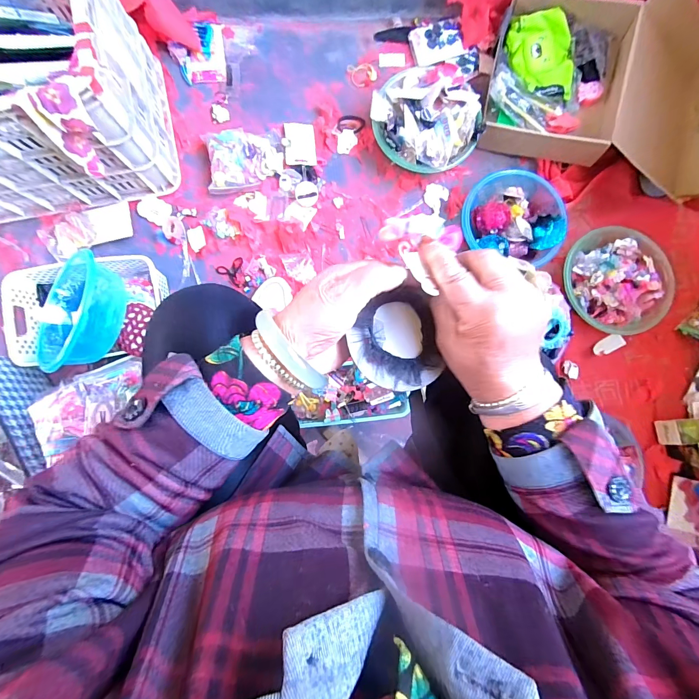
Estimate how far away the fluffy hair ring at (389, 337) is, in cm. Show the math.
Endpoints: (402, 283), (402, 392)
Actual size ≈ 8.8 cm
Size in the image = 392 - 283 = 109 px
Focal length ≈ 350 px
Distance = focal length * actual size / size in the image = 350 * 8.8 / 109 = 28.3 cm
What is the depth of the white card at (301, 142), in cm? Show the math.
Endpoints: (299, 123), (299, 165)
Actual size ≈ 9.8 cm
Size in the image = 165 - 123 = 42 px
Distance = focal length * actual size / size in the image = 350 * 9.8 / 42 = 81.7 cm
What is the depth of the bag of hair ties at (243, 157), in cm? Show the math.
Endpoints: (208, 160), (283, 160)
Actual size ≈ 16.9 cm
Size in the image = 283 - 208 = 75 px
Distance = focal length * actual size / size in the image = 350 * 16.9 / 75 = 78.9 cm
